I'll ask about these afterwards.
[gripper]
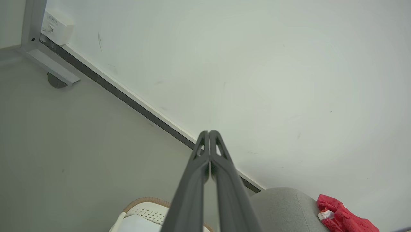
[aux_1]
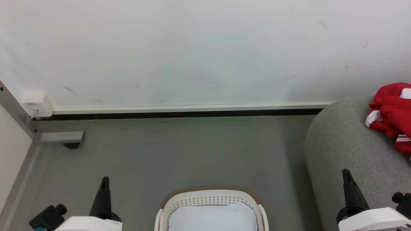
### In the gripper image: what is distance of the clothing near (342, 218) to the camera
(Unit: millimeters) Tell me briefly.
474 millimetres, roughly.

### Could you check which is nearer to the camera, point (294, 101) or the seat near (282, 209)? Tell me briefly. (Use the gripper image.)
Should be the seat near (282, 209).

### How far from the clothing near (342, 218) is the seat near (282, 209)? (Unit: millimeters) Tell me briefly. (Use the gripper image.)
Around 179 millimetres.

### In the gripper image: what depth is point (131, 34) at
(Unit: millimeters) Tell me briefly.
Maybe 555 millimetres.

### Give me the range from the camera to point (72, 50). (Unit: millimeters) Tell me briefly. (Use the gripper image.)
Estimated at 591 millimetres.

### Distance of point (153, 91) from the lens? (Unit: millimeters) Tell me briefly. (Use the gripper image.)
Roughly 672 millimetres from the viewpoint.

